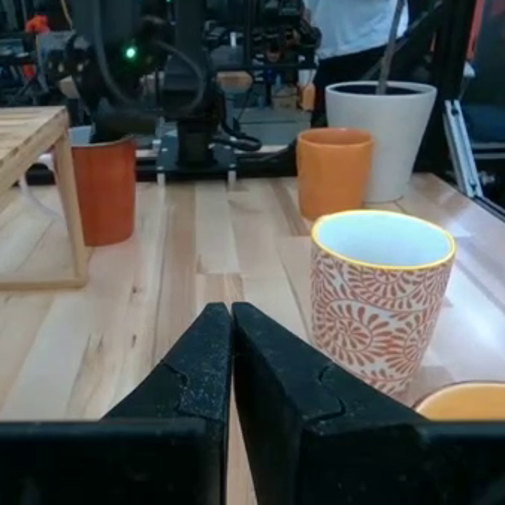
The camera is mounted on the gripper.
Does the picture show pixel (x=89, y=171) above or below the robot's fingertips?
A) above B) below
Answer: A) above
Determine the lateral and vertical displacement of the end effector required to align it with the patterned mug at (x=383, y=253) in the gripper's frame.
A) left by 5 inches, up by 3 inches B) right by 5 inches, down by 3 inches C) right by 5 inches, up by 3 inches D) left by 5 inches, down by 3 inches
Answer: B) right by 5 inches, down by 3 inches
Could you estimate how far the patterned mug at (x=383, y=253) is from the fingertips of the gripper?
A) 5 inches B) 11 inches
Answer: B) 11 inches
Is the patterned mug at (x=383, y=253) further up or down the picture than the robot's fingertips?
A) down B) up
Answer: B) up
